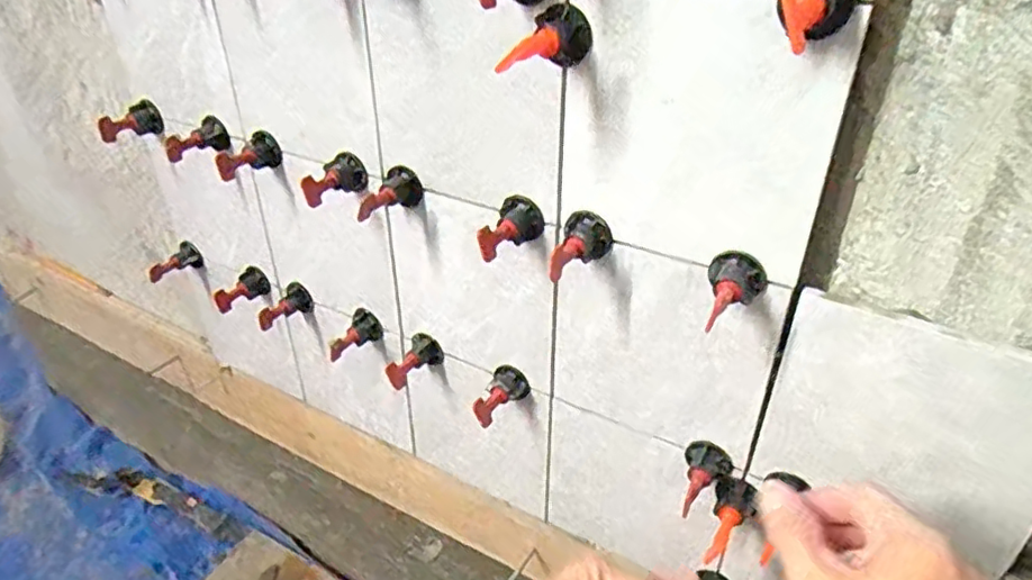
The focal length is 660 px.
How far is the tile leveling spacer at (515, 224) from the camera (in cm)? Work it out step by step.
Opposite edges: (477, 240), (540, 209)
Actual size ~ 4.6 cm
Apparent size = sqrt((540 - 477)**2 + (240 - 209)**2) = 70 px
Distance = focal length * actual size / apparent size = 660 * 4.6 / 70 = 43.4 cm
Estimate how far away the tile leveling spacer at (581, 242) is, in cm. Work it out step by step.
Opposite edges: (548, 273), (613, 238)
Actual size ~ 4.6 cm
Apparent size = sqrt((613 - 548)**2 + (273 - 238)**2) = 74 px
Distance = focal length * actual size / apparent size = 660 * 4.6 / 74 = 41.0 cm
